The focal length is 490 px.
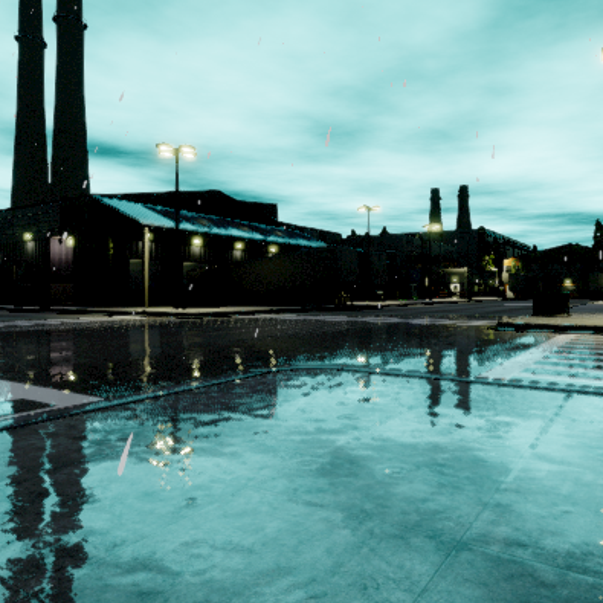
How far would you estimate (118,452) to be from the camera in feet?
11.9

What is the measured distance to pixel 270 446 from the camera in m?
3.62

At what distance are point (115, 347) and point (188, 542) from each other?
1137cm

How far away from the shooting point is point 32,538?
2426 mm

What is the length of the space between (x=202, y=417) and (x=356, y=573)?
2.79m

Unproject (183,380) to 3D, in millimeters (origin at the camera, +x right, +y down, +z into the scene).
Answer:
(-1776, 1237, 7930)

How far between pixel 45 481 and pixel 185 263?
4150 centimetres

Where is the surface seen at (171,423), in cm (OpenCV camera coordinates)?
(-107, 104, 436)

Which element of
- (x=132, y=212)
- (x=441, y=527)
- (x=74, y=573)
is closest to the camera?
(x=74, y=573)

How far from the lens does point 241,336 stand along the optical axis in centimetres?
1547

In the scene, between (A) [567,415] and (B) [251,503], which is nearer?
(B) [251,503]

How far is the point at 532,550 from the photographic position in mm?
2031

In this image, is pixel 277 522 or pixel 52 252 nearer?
pixel 277 522

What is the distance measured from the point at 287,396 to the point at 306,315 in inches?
929

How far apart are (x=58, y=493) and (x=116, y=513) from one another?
506mm

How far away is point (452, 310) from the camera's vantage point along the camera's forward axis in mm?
34462

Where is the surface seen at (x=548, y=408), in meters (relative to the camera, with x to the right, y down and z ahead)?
(2.39, 1.03, 4.45)

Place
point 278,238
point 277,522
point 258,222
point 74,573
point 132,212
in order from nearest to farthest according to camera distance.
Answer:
point 74,573 < point 277,522 < point 132,212 < point 278,238 < point 258,222

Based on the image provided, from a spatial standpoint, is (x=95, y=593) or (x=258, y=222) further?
(x=258, y=222)

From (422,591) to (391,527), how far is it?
504mm

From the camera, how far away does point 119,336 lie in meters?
16.0

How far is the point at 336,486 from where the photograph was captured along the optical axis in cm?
284

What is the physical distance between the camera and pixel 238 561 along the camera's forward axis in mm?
2109
